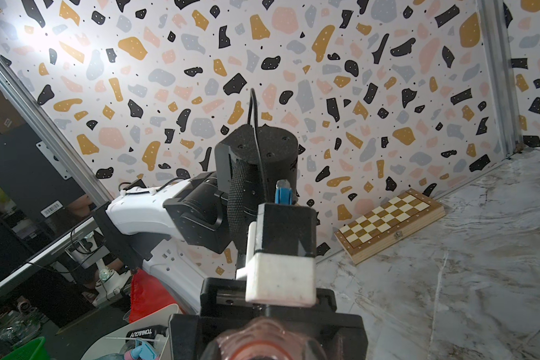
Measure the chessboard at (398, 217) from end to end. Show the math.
True span ≈ 24.1 cm
Opposite edges: (344, 248), (431, 199)
Span in the image = √((431 − 344)² + (248 − 199)²) = 100 px
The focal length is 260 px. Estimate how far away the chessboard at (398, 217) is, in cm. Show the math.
Depth = focal length × true span ÷ span in the image = 260 × 24.1 ÷ 100 = 62.7 cm
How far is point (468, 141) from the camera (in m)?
0.72
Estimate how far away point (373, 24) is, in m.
0.62
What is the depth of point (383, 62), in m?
0.65
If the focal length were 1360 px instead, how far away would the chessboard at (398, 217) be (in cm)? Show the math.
Depth = focal length × true span ÷ span in the image = 1360 × 24.1 ÷ 100 = 327.8 cm
